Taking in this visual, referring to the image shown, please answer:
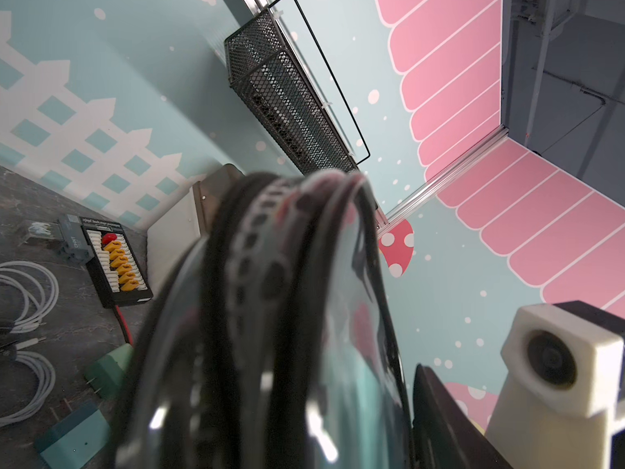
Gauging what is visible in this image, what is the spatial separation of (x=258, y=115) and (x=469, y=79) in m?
0.66

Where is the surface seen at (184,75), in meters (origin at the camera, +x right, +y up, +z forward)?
(-0.207, 0.246, 0.478)

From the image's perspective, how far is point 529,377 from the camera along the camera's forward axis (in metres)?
0.10

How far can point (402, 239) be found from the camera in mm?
899

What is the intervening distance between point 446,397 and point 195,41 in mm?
548

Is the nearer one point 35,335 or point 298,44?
point 35,335

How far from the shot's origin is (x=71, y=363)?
1.178ft

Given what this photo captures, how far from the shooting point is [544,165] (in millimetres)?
764

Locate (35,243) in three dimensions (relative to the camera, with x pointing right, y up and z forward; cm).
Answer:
(-35.1, -1.0, 40.3)

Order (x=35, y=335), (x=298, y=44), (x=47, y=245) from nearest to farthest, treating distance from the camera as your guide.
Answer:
(x=35, y=335) → (x=47, y=245) → (x=298, y=44)

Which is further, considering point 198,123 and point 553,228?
point 553,228

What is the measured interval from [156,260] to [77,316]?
0.14m

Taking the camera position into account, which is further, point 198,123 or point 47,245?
point 198,123

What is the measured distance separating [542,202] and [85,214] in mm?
1063

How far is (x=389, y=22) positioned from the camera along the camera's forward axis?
53.7 centimetres

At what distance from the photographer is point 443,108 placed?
0.74m

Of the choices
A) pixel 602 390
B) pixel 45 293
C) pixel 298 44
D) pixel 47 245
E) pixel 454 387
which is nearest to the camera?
pixel 602 390

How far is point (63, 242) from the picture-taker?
419mm

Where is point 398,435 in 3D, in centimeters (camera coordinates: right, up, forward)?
(2.1, -4.5, 6.5)

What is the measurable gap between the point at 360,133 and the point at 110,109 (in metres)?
0.46

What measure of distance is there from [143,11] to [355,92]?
387mm

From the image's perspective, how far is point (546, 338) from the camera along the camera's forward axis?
10.0cm

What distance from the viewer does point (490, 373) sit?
62.5 cm
